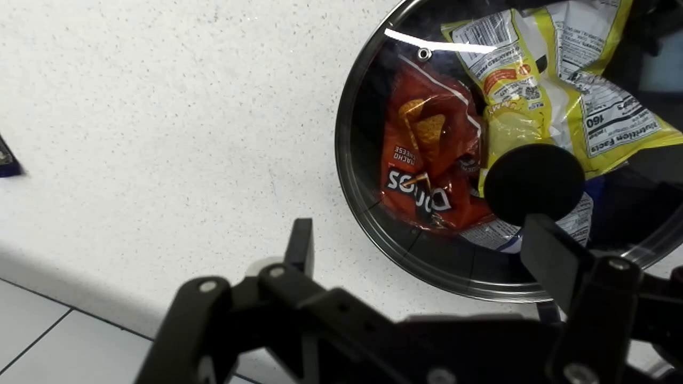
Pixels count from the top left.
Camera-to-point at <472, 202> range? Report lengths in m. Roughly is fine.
0.31

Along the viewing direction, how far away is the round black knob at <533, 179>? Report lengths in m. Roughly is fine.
0.24

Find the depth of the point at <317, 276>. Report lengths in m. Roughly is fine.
0.47

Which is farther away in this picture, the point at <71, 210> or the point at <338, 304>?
point at <71, 210>

